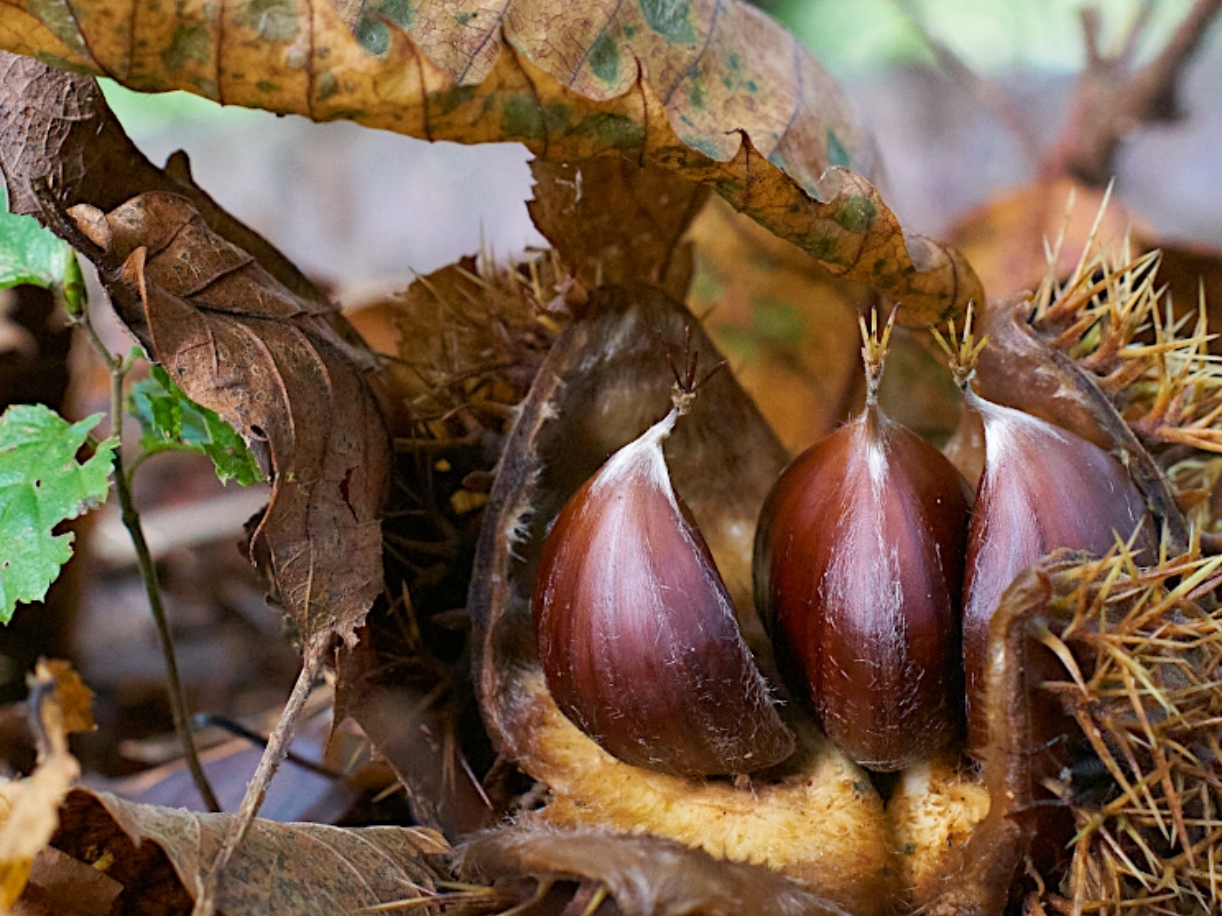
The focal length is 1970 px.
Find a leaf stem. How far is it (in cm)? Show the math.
Location: (152, 568)
Endpoints: (87, 314), (214, 813)
Span in pixels = √((214 - 87)² + (813 - 314)²) = 515 px
Actual span ≈ 4.4 cm
Depth = focal length · actual span / span in pixels = 1970 · 4.4 / 515 = 16.8 cm
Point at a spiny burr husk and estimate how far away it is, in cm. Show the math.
Location: (1173, 612)
Endpoints: (1140, 259), (1198, 915)
Span in pixels = √((1198 - 1140)² + (915 - 259)²) = 659 px
Actual span ≈ 5.2 cm
Depth = focal length · actual span / span in pixels = 1970 · 5.2 / 659 = 15.5 cm
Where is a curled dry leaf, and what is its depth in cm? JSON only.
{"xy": [423, 37], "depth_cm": 15.6}
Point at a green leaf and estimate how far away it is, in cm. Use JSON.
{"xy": [0, 522], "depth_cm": 16.2}
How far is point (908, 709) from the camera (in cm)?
15.4
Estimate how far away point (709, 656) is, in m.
0.154
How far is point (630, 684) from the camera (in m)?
0.155
